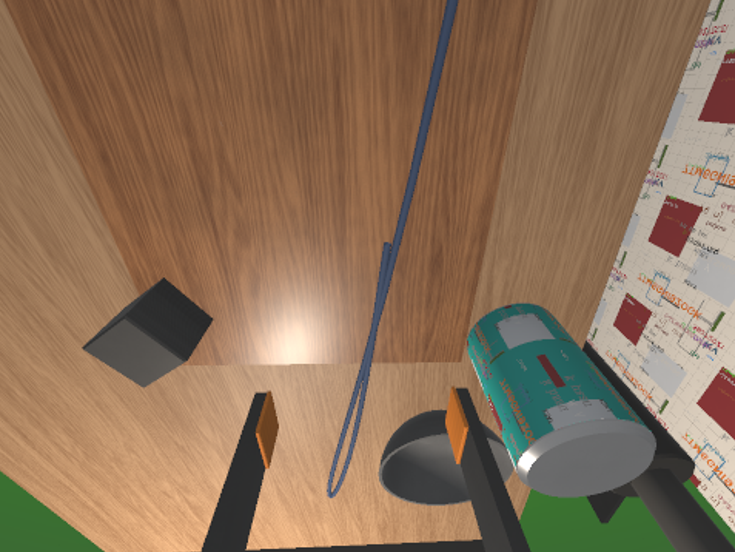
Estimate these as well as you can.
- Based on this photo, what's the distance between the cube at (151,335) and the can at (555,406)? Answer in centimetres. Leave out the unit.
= 25
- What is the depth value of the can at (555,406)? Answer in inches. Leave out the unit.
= 7
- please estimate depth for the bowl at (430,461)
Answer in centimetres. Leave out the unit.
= 35
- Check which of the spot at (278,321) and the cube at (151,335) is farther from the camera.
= spot at (278,321)
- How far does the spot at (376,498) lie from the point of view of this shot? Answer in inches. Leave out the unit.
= 16
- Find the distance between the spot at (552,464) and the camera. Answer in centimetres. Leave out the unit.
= 17
